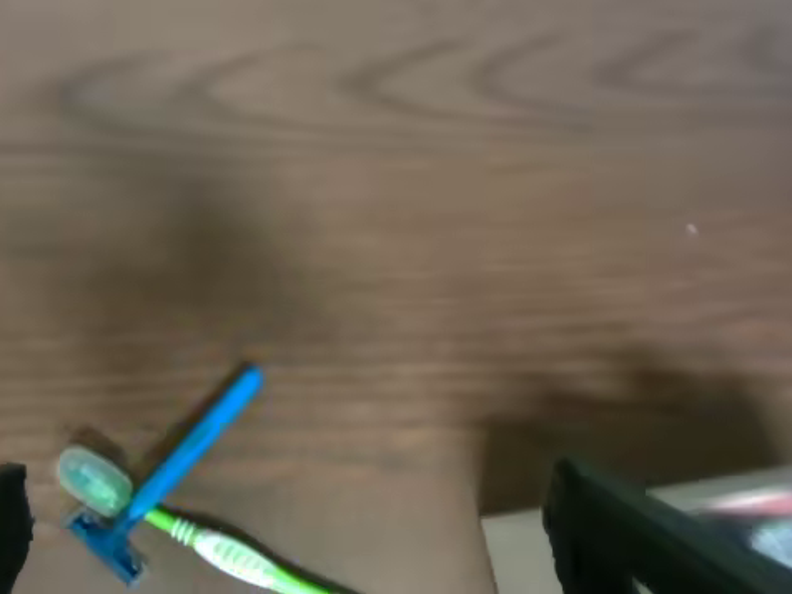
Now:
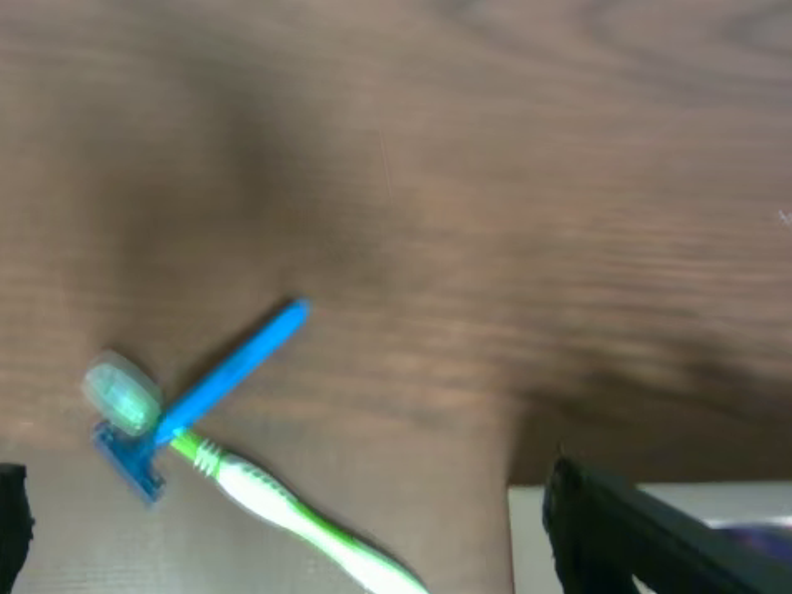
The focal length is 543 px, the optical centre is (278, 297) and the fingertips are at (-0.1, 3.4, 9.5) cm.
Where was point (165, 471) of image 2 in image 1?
[142, 544]
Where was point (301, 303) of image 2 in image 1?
[256, 368]
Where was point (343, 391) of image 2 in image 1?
[306, 446]
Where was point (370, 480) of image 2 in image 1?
[345, 530]
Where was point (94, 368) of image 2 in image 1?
[62, 455]
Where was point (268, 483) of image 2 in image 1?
[245, 552]
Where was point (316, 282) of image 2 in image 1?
[268, 346]
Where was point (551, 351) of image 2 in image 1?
[499, 380]
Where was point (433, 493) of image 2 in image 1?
[408, 534]
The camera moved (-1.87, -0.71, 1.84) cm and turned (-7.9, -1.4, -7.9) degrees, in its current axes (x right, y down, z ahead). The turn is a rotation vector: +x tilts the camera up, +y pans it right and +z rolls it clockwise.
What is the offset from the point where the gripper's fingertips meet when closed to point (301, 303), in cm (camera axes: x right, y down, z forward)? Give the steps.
In image 1: (256, 368)
Lens distortion: small
Without the rotation = (256, 368) rotated by (7.9, 1.4, 7.9) degrees = (265, 290)
Shift in x = 265 - 301 = -36 px
Pixels from centre = 265 - 278 = -13 px
Depth = (focal length × move right - pixels from centre × move ahead) / shift = (543 × (-1.87) - (-13) × 1.84) / (-36) = (-1015.41 - (-23.92)) / (-36) = -991.49 / (-36) = 27.5 cm
Right of the camera = (x - centre x) × depth / focal length = (301 - 278) × 27.5 / 543 = 1.2 cm
Down from the camera = (y - centre y) × depth / focal length = (303 - 297) × 27.5 / 543 = 0.3 cm
Offset = (right, down, depth) - fingertips = (1.2, 0.3, 27.5) - (-0.1, 3.4, 9.5) = (1.3, -3.1, 18.0) cm
Between the fingers? no
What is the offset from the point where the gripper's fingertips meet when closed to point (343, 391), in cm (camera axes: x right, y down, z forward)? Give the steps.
In image 1: (306, 446)
Lens distortion: small
Without the rotation = (306, 446) rotated by (7.9, 1.4, 7.9) degrees = (303, 372)
Shift in x = 303 - 343 = -40 px
Pixels from centre = 303 - 278 = 25 px
Depth = (focal length × move right - pixels from centre × move ahead) / shift = (543 × (-1.87) - 25 × 1.84) / (-40) = (-1015.41 - 46) / (-40) = -1061.41 / (-40) = 26.5 cm
Right of the camera = (x - centre x) × depth / focal length = (343 - 278) × 26.5 / 543 = 3.2 cm
Down from the camera = (y - centre y) × depth / focal length = (391 - 297) × 26.5 / 543 = 4.6 cm
Offset = (right, down, depth) - fingertips = (3.2, 4.6, 26.5) - (-0.1, 3.4, 9.5) = (3.3, 1.2, 17.0) cm
Between the fingers? no
